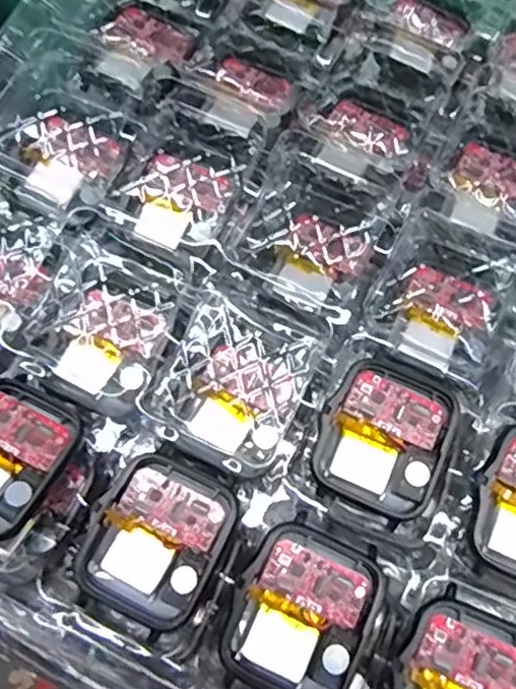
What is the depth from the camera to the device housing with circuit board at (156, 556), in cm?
18.6
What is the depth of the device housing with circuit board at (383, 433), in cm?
19.4
